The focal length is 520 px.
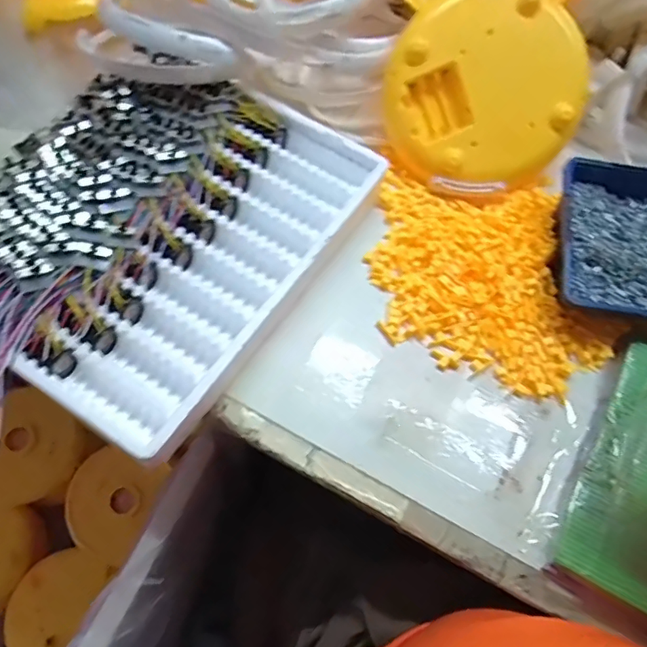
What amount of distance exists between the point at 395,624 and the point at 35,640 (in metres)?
0.578

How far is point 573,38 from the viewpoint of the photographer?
51.6 cm

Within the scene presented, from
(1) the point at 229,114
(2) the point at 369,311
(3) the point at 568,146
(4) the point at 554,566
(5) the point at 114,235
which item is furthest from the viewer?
(3) the point at 568,146

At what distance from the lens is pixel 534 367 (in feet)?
1.469

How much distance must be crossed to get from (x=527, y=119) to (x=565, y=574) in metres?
0.384

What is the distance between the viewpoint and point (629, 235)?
0.489m

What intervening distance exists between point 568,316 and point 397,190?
0.195 metres

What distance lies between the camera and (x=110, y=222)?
42.4 cm

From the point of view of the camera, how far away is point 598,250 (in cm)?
47.2

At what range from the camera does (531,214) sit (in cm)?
52.0

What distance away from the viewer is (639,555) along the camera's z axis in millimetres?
374

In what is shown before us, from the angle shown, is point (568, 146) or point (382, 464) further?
point (568, 146)

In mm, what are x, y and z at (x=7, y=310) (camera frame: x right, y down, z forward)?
(-237, -10, 371)

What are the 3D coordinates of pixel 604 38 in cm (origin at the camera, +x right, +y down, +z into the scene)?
(29.4, -29.7, 61.7)

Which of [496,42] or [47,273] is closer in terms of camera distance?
[47,273]

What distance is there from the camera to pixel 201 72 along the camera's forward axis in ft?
1.590

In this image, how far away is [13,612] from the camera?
677 mm

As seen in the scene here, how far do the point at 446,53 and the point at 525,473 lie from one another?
1.225 feet

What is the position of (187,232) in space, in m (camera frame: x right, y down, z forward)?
(-0.117, -0.077, 0.445)

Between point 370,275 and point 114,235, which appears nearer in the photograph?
point 114,235

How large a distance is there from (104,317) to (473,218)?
344 mm

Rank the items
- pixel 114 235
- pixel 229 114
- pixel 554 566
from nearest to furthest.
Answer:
pixel 554 566, pixel 114 235, pixel 229 114

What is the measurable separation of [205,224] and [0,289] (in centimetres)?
17.2
